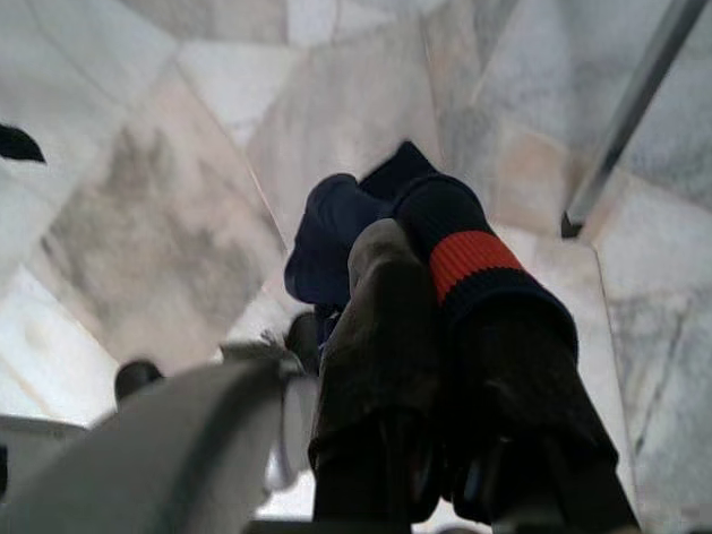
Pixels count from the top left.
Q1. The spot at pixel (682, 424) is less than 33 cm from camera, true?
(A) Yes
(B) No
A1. (B)

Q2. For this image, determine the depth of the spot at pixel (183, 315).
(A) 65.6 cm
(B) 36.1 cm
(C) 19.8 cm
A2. (A)

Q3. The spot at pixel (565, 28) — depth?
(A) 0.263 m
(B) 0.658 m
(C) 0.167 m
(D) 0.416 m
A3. (B)

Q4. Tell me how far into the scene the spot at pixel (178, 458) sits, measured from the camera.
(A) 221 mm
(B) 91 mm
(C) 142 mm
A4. (B)

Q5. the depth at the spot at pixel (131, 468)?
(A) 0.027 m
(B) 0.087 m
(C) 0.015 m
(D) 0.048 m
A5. (B)

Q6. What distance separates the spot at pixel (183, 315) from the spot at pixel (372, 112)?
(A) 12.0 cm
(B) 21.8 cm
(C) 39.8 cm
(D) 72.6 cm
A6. (C)

